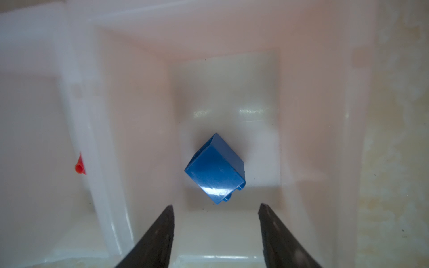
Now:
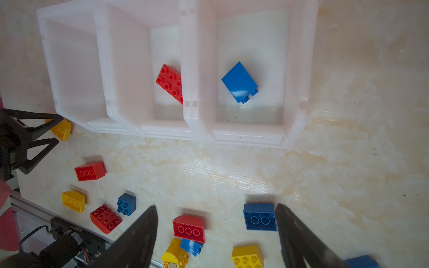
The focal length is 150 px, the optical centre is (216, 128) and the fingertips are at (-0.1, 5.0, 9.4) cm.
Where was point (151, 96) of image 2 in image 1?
[79, 184]
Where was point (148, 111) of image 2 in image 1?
[75, 209]
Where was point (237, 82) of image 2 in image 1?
[211, 173]
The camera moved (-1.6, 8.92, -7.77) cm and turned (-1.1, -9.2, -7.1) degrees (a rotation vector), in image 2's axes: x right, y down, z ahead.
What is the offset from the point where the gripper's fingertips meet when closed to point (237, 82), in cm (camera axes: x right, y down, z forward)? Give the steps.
Same point in image 1: (211, 173)
Lens distortion: small
Corrected for the turn = (211, 173) rotated by (1.1, 9.2, 7.1) degrees = (230, 171)
Disparity in y = 171 - 82 = 89 px
Pixels from centre = 171 - 128 = 43 px
Depth = (focal length * move down - pixels from centre * move ahead) / disparity = (150 * 8.92 - 43 * (-7.77)) / 89 = (1338 - (-334.11)) / 89 = 1672.11 / 89 = 18.8 cm
Right of the camera: about 2.6 cm
Down from the camera: about -5.5 cm
Offset = (right, down, depth) - fingertips = (2.6, -5.5, 18.8) - (-0.1, 5.0, 9.4) = (2.7, -10.5, 9.4) cm
Between the fingers? no
